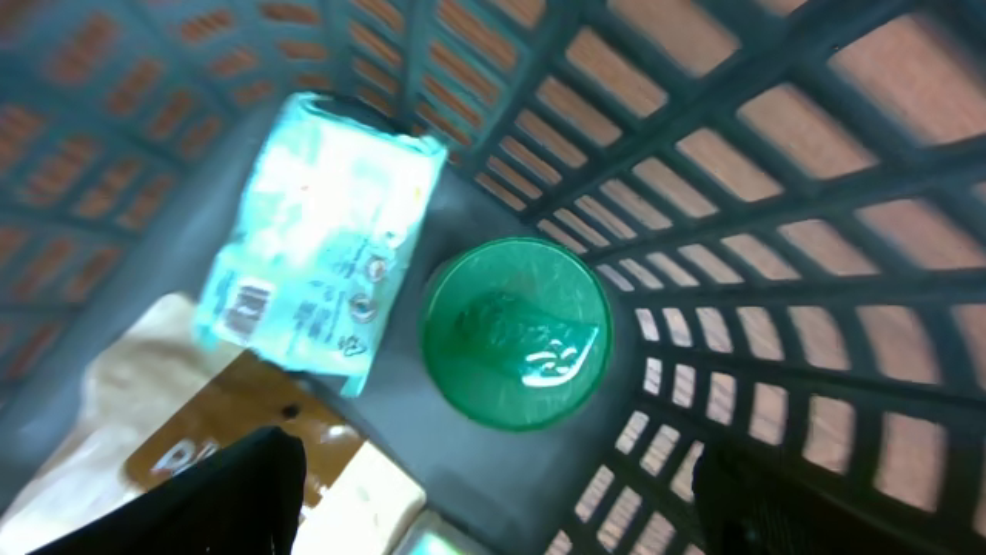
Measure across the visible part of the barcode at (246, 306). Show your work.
True size ≈ 2.4 cm
Edge pixels: (234, 334), (258, 282)
Apparent size = √((258 − 234)² + (334 − 282)²) = 57 px
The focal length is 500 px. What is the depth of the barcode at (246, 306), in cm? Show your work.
Depth = focal length × true size / apparent size = 500 × 2.4 / 57 = 21.1 cm
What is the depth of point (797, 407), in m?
0.161
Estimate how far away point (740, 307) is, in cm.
17.3
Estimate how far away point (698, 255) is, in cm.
16.7
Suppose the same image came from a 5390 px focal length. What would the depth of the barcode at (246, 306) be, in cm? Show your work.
Depth = focal length × true size / apparent size = 5390 × 2.4 / 57 = 226.9 cm
